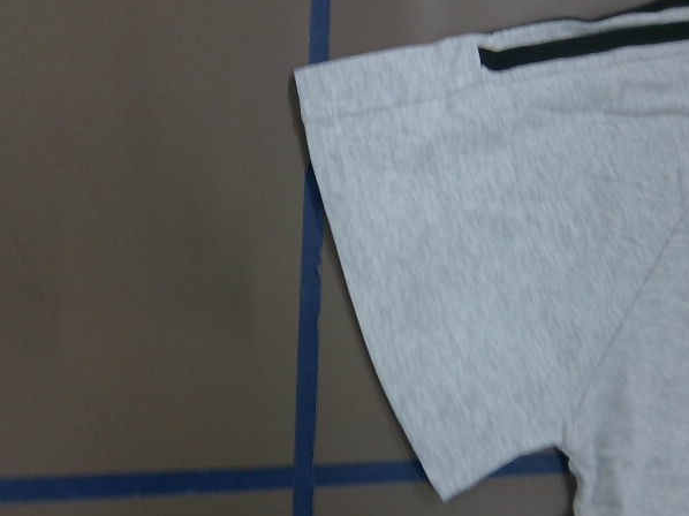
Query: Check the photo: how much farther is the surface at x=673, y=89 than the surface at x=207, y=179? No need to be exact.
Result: Roughly 6cm
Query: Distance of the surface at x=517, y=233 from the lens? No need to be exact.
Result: Roughly 27cm
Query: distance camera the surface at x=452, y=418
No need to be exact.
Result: Roughly 26cm
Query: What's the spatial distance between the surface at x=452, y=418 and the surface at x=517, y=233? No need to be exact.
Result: Roughly 10cm
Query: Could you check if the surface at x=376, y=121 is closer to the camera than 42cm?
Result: Yes
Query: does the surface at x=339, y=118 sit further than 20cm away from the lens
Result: Yes
